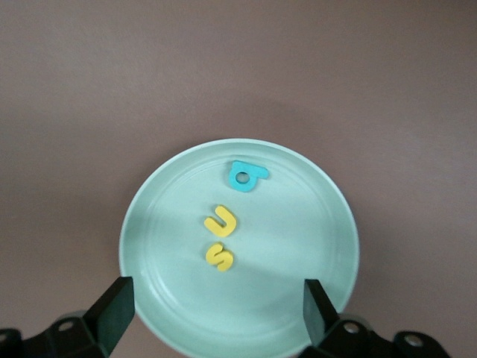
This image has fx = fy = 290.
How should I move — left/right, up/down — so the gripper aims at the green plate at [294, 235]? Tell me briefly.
5.9 centimetres right and 0.0 centimetres up should do it.
